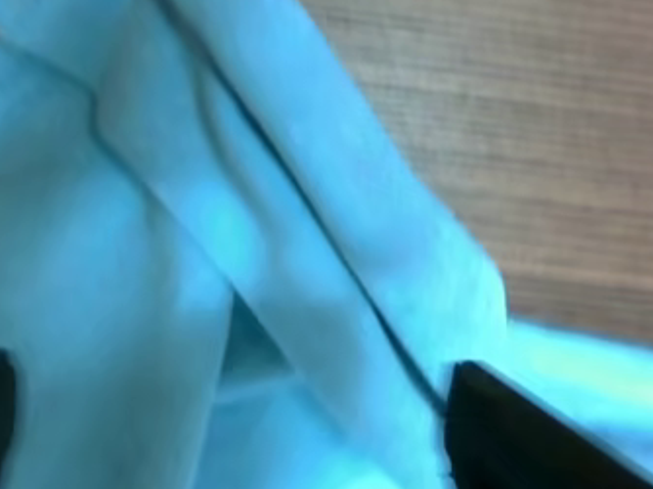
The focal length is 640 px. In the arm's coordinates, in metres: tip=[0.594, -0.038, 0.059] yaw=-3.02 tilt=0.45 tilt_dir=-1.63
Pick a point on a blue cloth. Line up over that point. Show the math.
Blue cloth: pixel (157, 218)
Going straight down, the gripper lands at: (213, 310)
Error right in the picture ≈ -0.013 m
Error up in the picture ≈ 0.020 m
Picture right, in the arm's axes = (cos(yaw), sin(yaw)) = (cos(-3.02), sin(-3.02)) = (-0.993, -0.121)
Picture up, in the arm's axes = (-sin(yaw), cos(yaw)) = (0.121, -0.993)
Move = error right × picture right + error up × picture up = -0.013 × (-0.993, -0.121) + 0.020 × (0.121, -0.993) = (0.015, -0.018) m
Target = tip + move = (0.594, -0.038) + (0.015, -0.018) = (0.609, -0.056) m
Distance to move = √(0.015² + (-0.018)²) = 0.023 m
Lined up to begin with (within 0.02 m)? 0.023 ≥ 0.02, so no
